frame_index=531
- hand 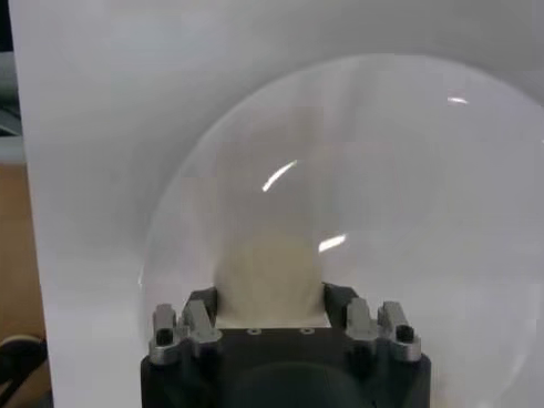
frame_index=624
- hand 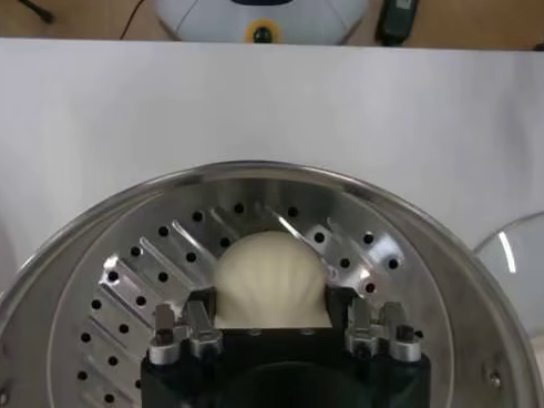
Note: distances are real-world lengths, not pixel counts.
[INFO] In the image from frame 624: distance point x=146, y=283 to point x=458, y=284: 19.5 centimetres.
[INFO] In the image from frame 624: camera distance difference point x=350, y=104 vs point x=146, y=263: 14.8 centimetres.
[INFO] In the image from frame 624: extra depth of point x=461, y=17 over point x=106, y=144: 69.1 centimetres.
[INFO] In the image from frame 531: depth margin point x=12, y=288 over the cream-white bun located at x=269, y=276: 74.6 centimetres.
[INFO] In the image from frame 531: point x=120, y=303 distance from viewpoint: 25.5 centimetres.
